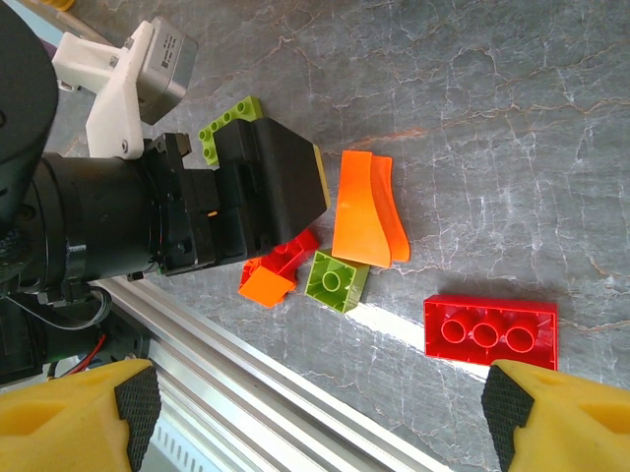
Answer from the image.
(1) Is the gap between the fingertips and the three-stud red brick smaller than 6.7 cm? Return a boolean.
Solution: false
